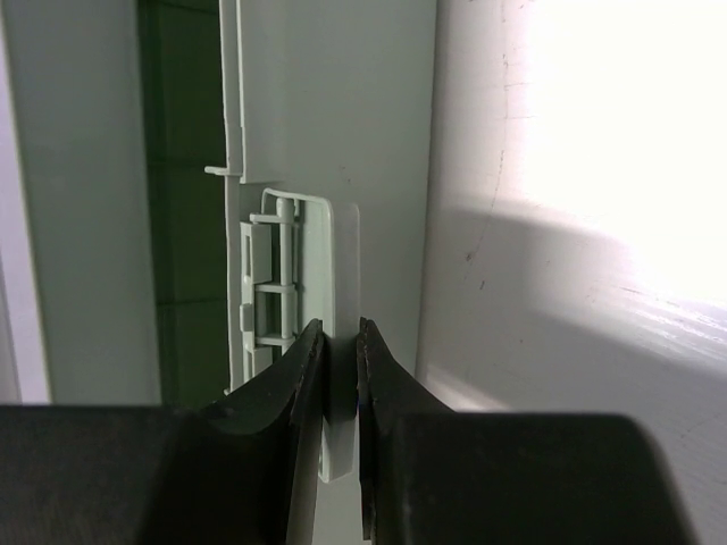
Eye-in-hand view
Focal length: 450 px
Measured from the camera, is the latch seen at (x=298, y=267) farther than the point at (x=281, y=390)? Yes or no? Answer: Yes
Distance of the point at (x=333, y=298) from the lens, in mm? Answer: 127 mm
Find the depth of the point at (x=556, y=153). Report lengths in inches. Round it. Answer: 7 in
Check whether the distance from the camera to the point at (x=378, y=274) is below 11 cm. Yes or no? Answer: No
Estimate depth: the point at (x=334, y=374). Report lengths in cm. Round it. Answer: 13 cm
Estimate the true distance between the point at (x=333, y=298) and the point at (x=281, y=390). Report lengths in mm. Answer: 45 mm
